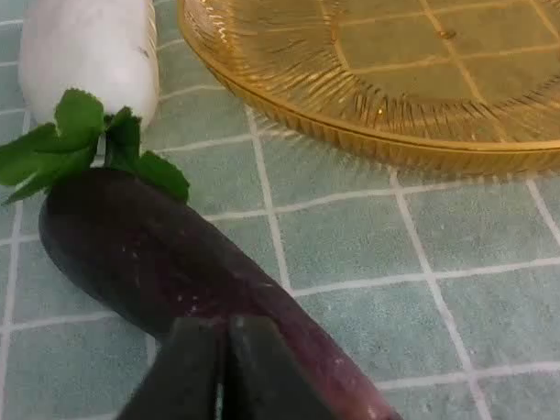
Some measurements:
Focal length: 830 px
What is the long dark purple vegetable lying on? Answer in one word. Tablecloth
Let me know the depth of the radish at (89, 29). A rough figure will do. ~12 inches
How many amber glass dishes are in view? There is one amber glass dish.
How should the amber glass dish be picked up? Gently by the rim, kept level.
